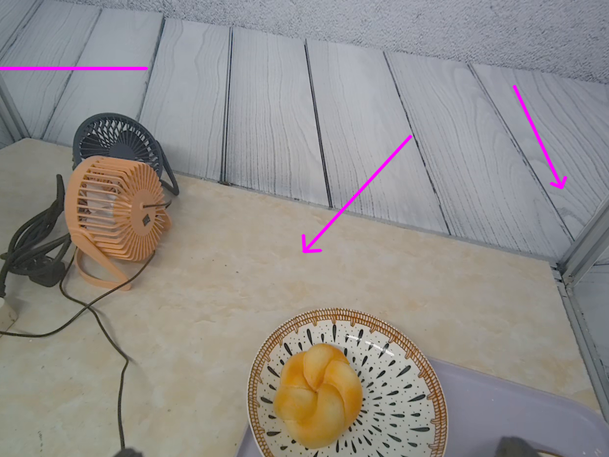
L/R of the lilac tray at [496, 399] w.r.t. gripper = right
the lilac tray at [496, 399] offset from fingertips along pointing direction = 213 millimeters
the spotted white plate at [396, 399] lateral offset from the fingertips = right 94 millimeters
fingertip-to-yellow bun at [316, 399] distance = 233 millimeters
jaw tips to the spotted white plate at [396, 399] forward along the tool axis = 194 millimeters
